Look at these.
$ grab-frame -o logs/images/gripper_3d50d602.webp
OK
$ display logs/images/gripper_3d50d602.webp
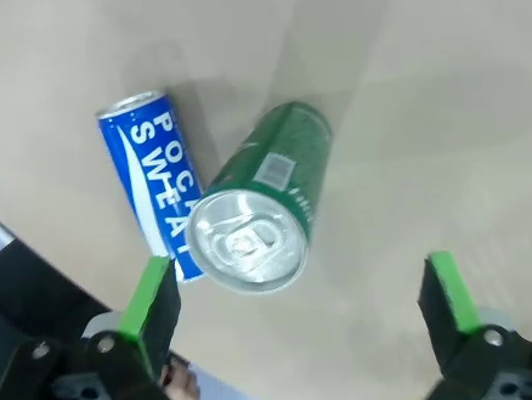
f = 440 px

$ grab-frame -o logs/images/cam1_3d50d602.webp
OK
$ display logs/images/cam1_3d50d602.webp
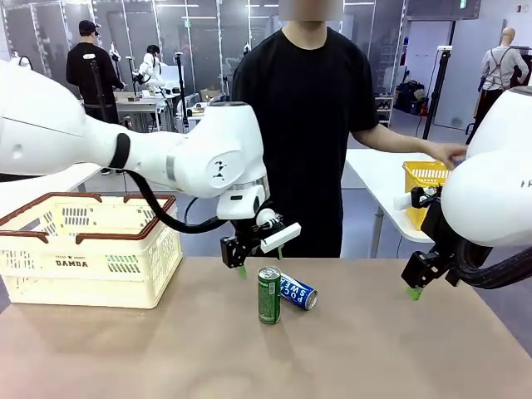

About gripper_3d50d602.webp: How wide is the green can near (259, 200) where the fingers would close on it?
46 mm
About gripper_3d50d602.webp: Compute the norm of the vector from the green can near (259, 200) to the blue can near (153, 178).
131 mm
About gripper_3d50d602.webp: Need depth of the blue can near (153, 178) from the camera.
280 mm
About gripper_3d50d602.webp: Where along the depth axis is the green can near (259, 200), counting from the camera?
169 mm
